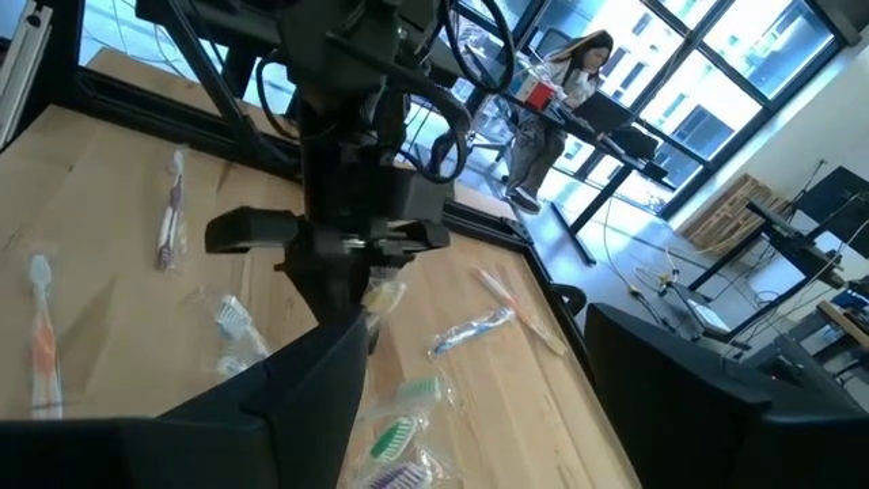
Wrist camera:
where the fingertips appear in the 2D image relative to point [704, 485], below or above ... Above.
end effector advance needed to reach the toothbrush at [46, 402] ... 14.2 centimetres.
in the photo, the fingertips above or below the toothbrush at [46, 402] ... Above.
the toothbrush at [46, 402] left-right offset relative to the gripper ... 28.1 centimetres left.
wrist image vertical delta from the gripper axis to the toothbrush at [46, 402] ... 14.9 centimetres down.
